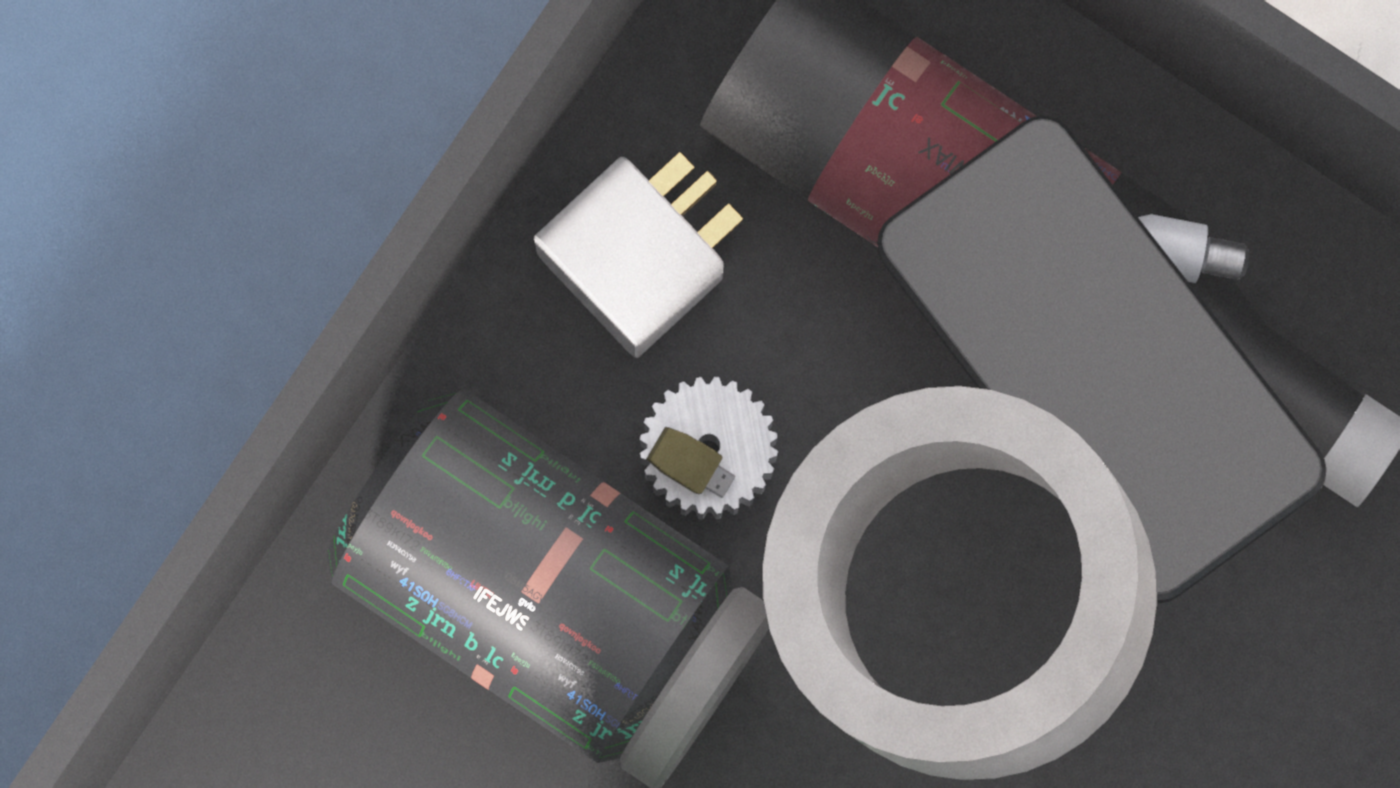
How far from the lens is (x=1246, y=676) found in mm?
1652

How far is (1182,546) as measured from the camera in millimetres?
1560

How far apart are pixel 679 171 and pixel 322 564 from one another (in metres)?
0.164

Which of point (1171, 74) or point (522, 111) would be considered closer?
point (522, 111)

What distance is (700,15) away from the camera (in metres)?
1.674

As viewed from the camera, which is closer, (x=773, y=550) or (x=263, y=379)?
(x=773, y=550)

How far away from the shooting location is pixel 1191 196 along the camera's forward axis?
5.473 ft

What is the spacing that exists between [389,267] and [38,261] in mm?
167

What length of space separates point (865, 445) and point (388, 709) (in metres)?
0.204

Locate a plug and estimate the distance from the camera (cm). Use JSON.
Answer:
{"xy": [636, 250], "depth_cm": 162.1}

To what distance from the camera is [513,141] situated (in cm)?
159.0

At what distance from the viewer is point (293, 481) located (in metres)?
1.607

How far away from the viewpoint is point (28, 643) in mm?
1653

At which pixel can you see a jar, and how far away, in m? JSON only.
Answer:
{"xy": [546, 586], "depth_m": 1.582}

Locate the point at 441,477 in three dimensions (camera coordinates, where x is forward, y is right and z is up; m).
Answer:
(1.586, -0.077, -0.025)

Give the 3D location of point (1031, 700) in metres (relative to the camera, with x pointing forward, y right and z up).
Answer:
(1.508, 0.093, -0.086)

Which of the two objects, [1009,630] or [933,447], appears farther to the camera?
[1009,630]

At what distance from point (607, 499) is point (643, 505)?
0.179ft

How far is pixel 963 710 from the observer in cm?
151.1
